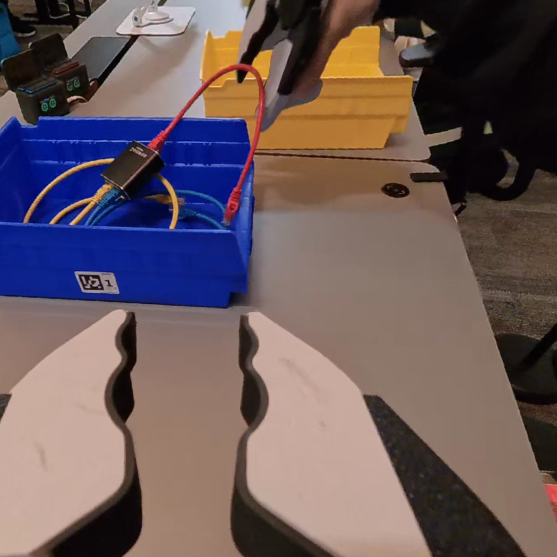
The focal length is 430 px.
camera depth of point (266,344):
4.3 inches
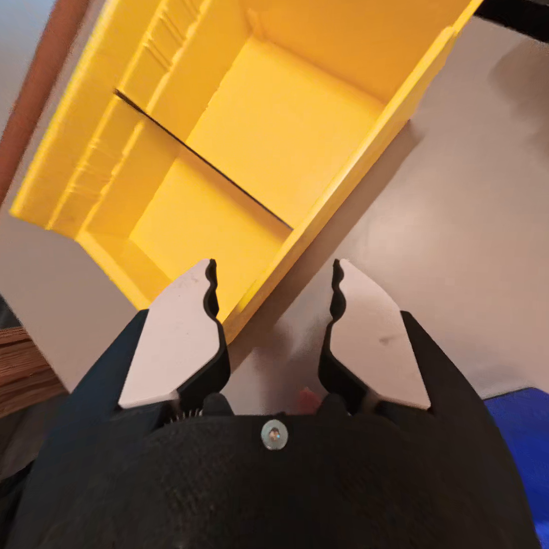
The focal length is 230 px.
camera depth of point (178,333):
3.1 inches
